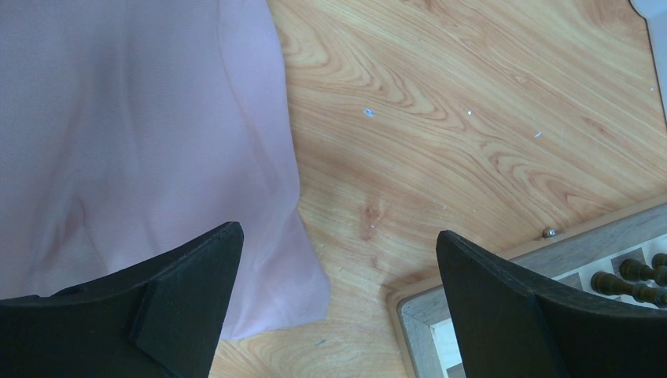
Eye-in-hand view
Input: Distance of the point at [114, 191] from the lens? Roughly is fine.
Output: Roughly 16 centimeters.
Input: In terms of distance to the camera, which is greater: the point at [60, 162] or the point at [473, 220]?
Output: The point at [473, 220].
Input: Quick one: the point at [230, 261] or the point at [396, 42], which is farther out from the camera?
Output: The point at [396, 42].
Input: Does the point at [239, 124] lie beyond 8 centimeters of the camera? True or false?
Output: True.
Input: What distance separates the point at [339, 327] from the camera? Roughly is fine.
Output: Roughly 25 centimeters.
